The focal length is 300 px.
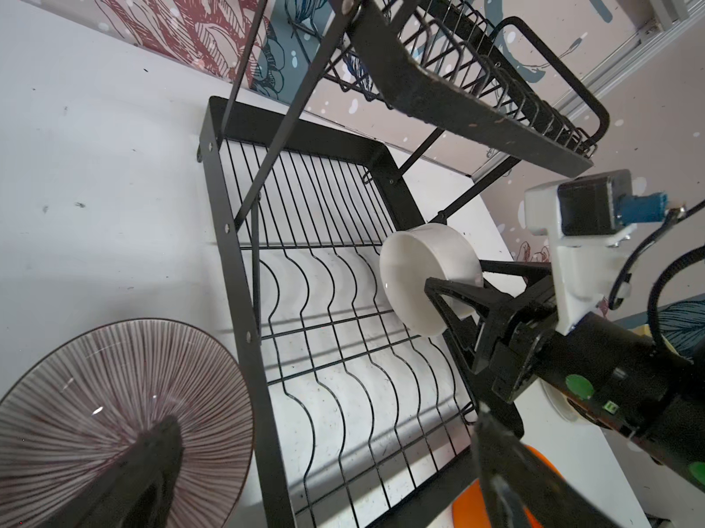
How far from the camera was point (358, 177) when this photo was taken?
50.0cm

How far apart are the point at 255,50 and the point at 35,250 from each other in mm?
407

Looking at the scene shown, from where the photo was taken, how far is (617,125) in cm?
65.3

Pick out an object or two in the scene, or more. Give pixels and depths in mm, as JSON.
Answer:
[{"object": "mauve striped bowl", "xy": [87, 412], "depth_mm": 156}]

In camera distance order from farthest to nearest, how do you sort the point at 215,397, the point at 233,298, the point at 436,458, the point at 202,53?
the point at 202,53 → the point at 436,458 → the point at 233,298 → the point at 215,397

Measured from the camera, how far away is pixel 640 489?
58.6cm

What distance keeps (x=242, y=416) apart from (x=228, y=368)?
0.087 ft

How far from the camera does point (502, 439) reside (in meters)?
0.09

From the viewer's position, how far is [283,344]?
0.29 metres

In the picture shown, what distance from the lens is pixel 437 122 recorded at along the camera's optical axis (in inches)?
5.52

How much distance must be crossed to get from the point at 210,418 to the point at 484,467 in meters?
0.15

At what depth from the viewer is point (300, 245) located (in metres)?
0.34

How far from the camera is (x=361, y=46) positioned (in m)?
0.14

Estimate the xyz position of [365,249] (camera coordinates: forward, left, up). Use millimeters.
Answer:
(408, -16, 19)

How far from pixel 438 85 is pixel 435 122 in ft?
0.06

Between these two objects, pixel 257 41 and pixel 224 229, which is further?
pixel 257 41

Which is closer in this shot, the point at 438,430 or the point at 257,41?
the point at 438,430

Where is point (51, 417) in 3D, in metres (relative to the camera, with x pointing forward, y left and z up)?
(0.140, 0.155, -0.074)
